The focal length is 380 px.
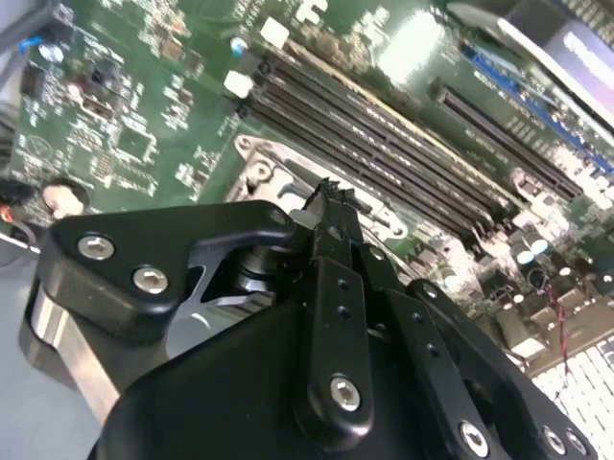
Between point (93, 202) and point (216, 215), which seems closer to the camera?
point (216, 215)

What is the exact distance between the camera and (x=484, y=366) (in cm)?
9.4

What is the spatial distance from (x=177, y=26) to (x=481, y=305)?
226mm

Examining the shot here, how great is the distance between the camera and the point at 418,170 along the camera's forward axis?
184mm

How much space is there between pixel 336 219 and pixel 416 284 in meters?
0.034

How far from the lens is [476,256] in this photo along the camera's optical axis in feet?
0.644

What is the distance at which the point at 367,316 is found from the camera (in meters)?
0.104

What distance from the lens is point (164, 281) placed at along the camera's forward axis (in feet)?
0.234

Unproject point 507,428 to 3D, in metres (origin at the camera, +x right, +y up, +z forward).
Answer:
(0.044, -0.044, 0.082)

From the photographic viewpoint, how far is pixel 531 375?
226 mm

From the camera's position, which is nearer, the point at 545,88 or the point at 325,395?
the point at 325,395

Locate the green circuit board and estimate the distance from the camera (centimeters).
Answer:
[403,52], 15.4 centimeters

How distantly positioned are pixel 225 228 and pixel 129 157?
0.119 metres

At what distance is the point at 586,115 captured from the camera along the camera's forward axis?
0.097 metres

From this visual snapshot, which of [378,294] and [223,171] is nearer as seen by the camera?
[378,294]

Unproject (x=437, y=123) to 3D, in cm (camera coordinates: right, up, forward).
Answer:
(6.0, 4.7, 17.1)

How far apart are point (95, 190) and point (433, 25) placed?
17.8 centimetres

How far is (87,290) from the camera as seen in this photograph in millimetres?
65
